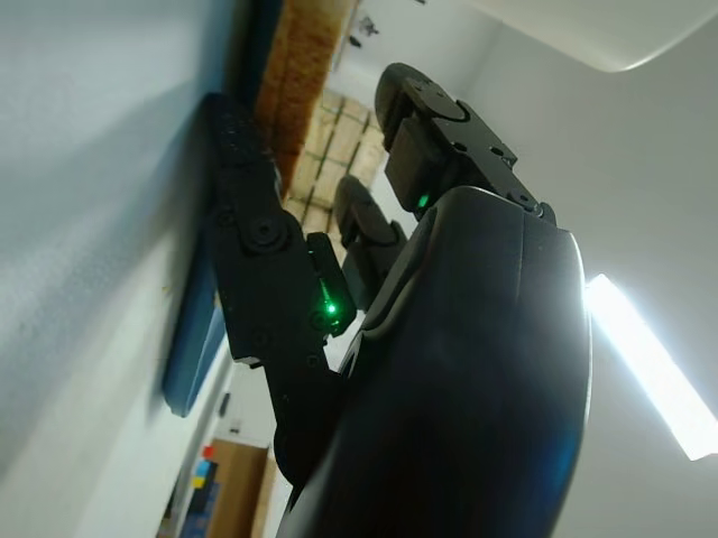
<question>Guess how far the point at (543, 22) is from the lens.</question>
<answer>6.2 inches.</answer>
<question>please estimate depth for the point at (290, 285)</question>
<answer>3.0 inches.</answer>
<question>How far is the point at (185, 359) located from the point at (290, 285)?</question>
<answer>4.3 inches.</answer>
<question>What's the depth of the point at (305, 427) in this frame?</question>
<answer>2.6 inches.</answer>
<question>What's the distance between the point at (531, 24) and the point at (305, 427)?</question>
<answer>7.9 inches.</answer>
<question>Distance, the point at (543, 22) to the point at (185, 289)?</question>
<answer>8.1 inches.</answer>
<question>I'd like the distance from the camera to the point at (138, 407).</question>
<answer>5.7 inches.</answer>
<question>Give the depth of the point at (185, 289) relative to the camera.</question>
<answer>5.9 inches.</answer>
